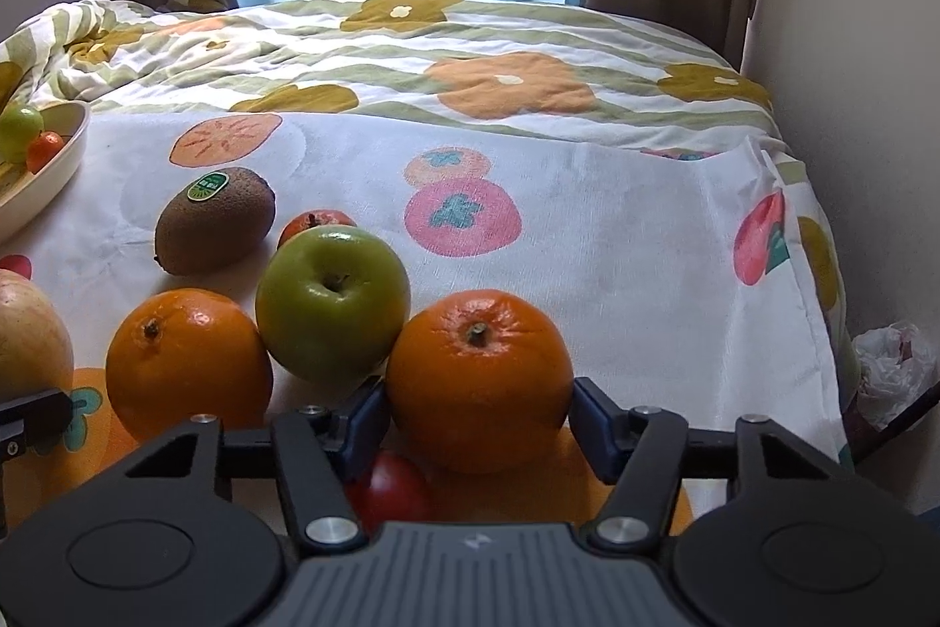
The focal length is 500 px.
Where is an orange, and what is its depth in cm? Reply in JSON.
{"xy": [479, 380], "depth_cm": 11.6}
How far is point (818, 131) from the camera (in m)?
0.79
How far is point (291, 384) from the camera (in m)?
0.17
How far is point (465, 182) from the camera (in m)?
0.26
